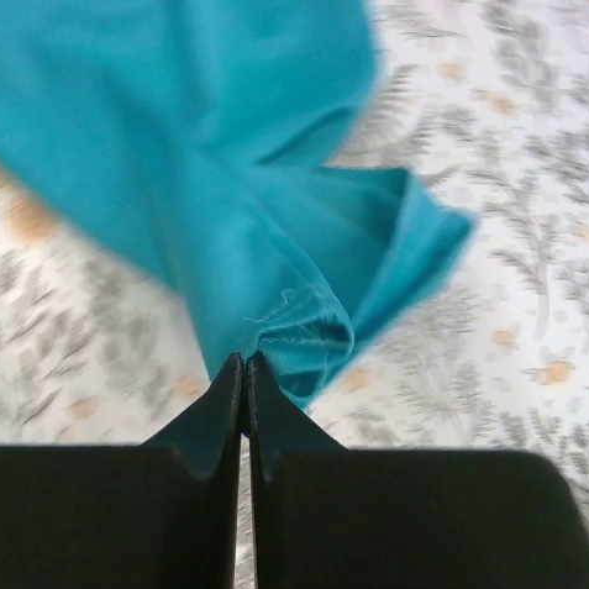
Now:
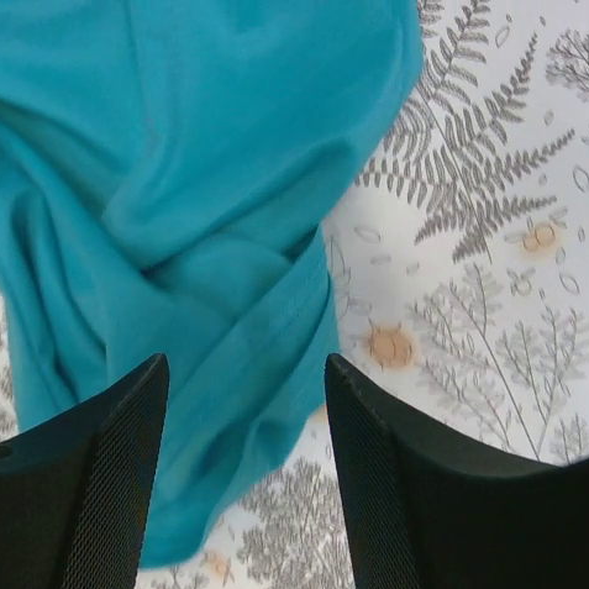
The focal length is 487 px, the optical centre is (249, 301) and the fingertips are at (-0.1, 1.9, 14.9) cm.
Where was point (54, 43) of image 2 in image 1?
[108, 33]
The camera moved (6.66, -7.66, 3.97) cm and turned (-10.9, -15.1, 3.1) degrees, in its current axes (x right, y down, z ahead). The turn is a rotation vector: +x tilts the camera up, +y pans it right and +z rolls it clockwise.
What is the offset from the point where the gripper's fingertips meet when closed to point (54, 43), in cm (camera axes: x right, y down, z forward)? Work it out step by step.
Same point in image 1: (108, 33)
Lens distortion: small
Corrected for the turn = (108, 33) rotated by (10.9, 15.1, -3.1) degrees = (213, -81)
Parallax in x = 213 - 54 = 159 px
Pixels from centre = 213 - 249 = -36 px
Depth = (focal length * move right - pixels from centre * move ahead) / parallax = (487 * 6.66 - (-36) * 3.97) / 159 = (3243.42 - (-142.92)) / 159 = 3386.34 / 159 = 21.3 cm
Right of the camera = (x - centre x) * depth / focal length = (54 - 249) * 21.3 / 487 = -8.5 cm
Down from the camera = (y - centre y) * depth / focal length = (43 - 301) * 21.3 / 487 = -11.3 cm
Offset = (right, down, depth) - fingertips = (-8.5, -11.3, 21.3) - (-0.1, 1.9, 14.9) = (-8.4, -13.2, 6.4) cm
Between the fingers? no
